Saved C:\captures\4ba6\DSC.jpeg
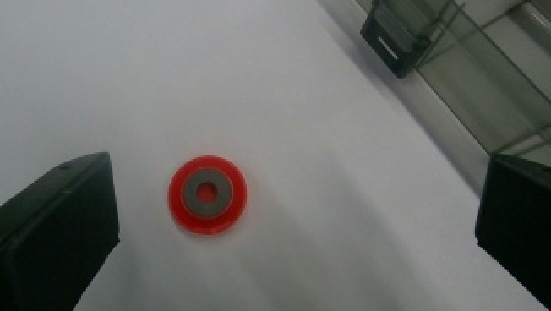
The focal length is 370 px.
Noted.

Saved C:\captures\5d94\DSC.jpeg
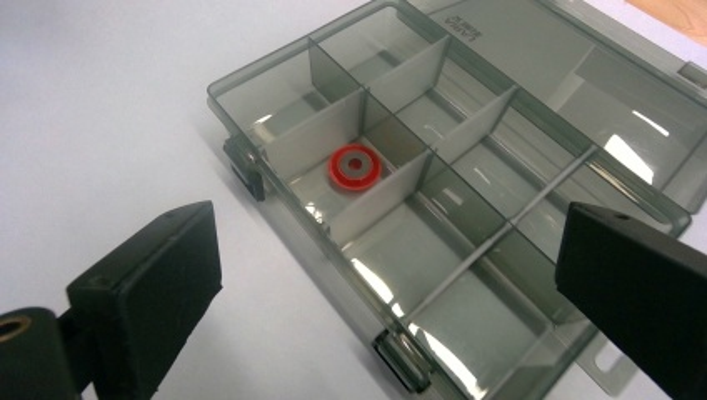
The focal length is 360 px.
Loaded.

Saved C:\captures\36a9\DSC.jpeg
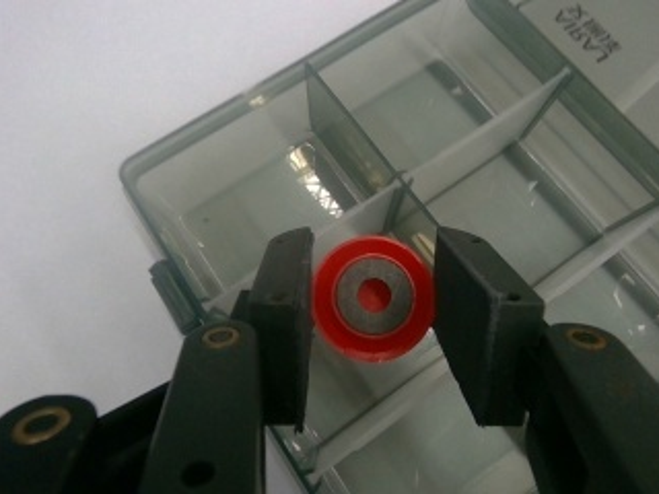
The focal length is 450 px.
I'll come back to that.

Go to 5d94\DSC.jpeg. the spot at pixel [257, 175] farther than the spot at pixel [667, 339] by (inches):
4
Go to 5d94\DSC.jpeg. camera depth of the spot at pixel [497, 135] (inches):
9
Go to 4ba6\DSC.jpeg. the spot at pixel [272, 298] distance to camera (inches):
5
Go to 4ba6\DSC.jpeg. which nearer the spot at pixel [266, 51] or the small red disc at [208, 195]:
small red disc at [208, 195]
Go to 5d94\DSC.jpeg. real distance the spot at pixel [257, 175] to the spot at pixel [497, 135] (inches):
6
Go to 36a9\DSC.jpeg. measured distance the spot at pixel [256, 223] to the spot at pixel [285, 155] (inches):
1
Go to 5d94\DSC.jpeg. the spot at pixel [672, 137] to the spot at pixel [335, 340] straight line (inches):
9
